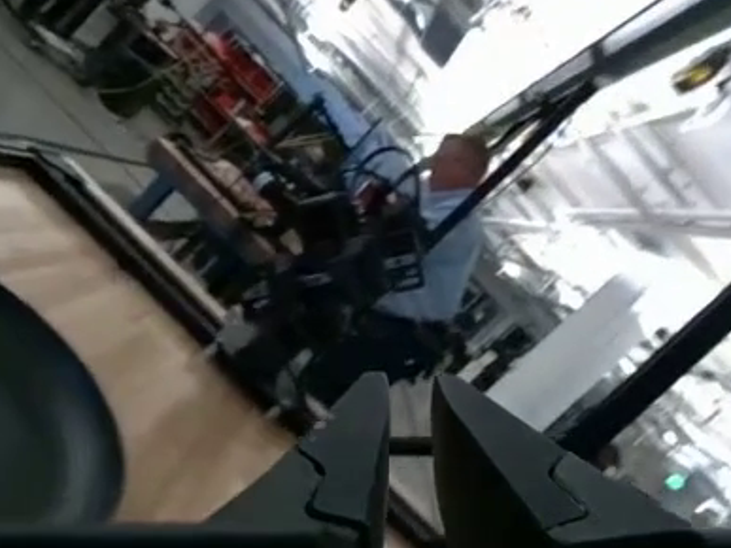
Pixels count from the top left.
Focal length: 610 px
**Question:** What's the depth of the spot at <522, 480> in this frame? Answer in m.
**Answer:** 0.07 metres

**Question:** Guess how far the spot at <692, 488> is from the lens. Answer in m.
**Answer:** 4.13 metres

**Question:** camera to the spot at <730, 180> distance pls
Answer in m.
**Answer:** 3.68 metres

